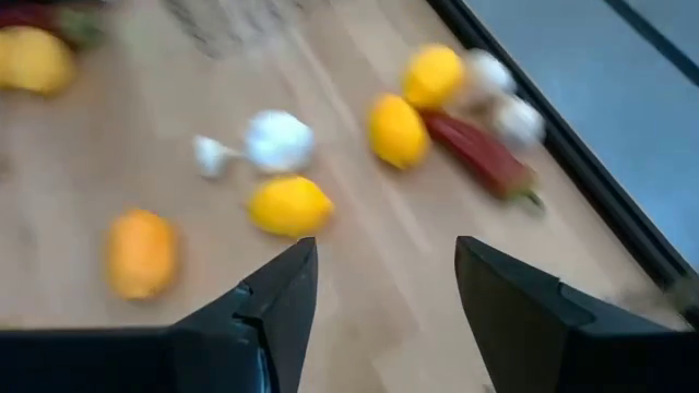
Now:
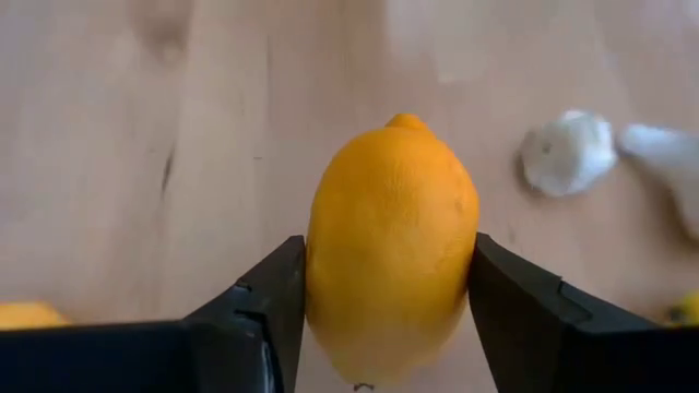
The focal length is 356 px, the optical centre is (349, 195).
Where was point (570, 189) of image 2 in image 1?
[212, 174]
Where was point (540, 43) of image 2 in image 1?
[205, 101]
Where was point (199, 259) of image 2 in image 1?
[60, 272]
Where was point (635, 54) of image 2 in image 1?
[251, 91]
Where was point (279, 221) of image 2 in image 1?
[95, 239]
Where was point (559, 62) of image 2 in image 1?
[216, 109]
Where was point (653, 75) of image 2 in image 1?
[260, 100]
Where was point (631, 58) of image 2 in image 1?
[250, 94]
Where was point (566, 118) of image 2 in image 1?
[198, 145]
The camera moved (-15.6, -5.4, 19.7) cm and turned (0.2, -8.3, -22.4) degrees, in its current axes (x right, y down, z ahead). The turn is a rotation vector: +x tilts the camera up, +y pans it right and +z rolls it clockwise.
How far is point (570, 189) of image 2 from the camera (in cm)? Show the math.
Same point in image 1: (212, 174)
Lens distortion: small
Without the rotation = (212, 174) rotated by (-0.2, 8.3, 22.4) degrees = (284, 137)
Shift in x = 284 − 570 = -286 px
Pixels from centre = 284 − 349 = -65 px
Depth = (focal length × move right − pixels from centre × move ahead) ÷ shift = (356 × (-15.6) − (-65) × 19.7) ÷ (-286) = (-5553.6 − (-1280.5)) ÷ (-286) = -4273.1 ÷ (-286) = 14.9 cm
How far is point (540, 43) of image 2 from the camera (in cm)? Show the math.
Same point in image 1: (205, 101)
Lens distortion: small
Without the rotation = (205, 101) rotated by (-0.2, 8.3, 22.4) degrees = (305, 70)
Shift in x = 305 − 540 = -235 px
Pixels from centre = 305 − 349 = -44 px
Depth = (focal length × move right − pixels from centre × move ahead) ÷ shift = (356 × (-15.6) − (-44) × 19.7) ÷ (-235) = (-5553.6 − (-866.8)) ÷ (-235) = -4686.8 ÷ (-235) = 19.9 cm
